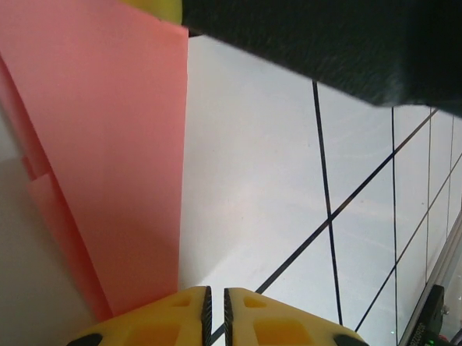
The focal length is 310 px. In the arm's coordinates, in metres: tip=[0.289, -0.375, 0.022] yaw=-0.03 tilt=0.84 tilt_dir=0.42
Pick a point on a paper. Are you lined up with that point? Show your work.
Paper: pixel (98, 68)
Going straight down, the gripper lands at: (192, 288)
Gap right in the picture ~ -0.030 m
Gap up in the picture ~ 0.064 m
Picture right, in the arm's axes = (cos(yaw), sin(yaw)) = (cos(-0.03), sin(-0.03)) = (1.000, -0.030)
Picture up, in the arm's axes = (-sin(yaw), cos(yaw)) = (0.030, 1.000)
Move = gap right * picture right + gap up * picture up = -0.030 * (1.000, -0.030) + 0.064 * (0.030, 1.000) = (-0.028, 0.065) m
Target = tip + move = (0.289, -0.375) + (-0.028, 0.065) = (0.261, -0.310) m
Length of the move = sqrt((-0.028)**2 + 0.065**2) = 0.071 m
Lined up (within 0.02 m)? 0.071 >= 0.02, so no
